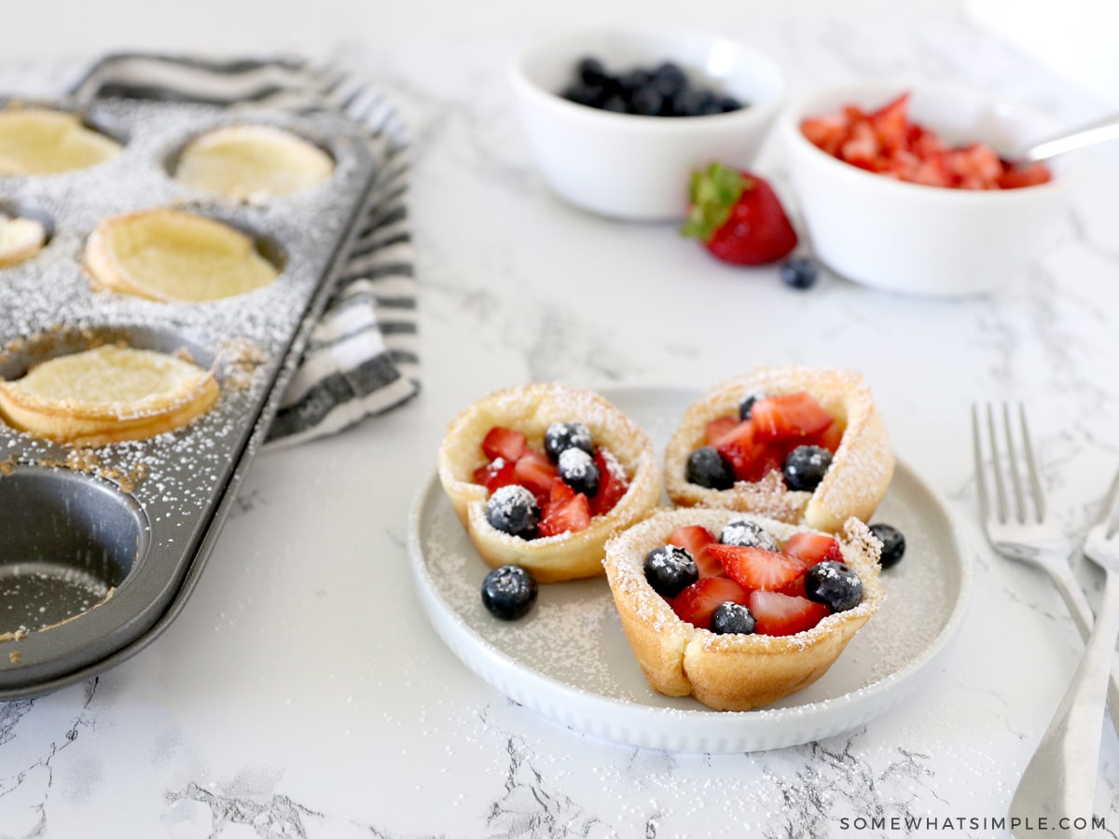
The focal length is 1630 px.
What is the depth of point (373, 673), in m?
0.506
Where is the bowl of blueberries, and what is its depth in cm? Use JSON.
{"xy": [640, 116], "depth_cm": 70.4}
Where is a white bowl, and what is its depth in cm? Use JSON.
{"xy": [919, 213], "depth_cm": 64.5}
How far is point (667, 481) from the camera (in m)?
0.544
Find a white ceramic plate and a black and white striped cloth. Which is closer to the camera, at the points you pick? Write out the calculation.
White ceramic plate: at (605, 669), depth: about 50.0 cm
Black and white striped cloth: at (369, 270), depth: about 67.1 cm
Comparison: 50.0 < 67.1
Closer to the camera: white ceramic plate
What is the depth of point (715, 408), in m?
0.567
